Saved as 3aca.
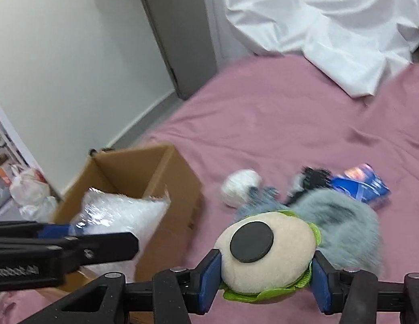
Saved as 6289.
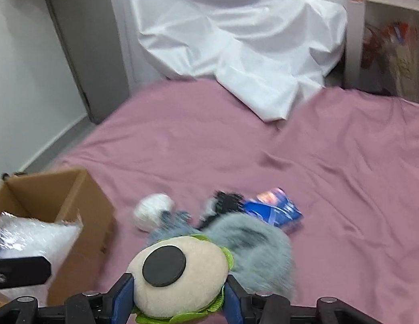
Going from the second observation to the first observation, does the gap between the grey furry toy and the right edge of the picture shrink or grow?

shrink

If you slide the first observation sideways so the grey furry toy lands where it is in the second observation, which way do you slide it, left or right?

left

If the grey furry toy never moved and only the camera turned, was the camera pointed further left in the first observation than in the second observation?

yes

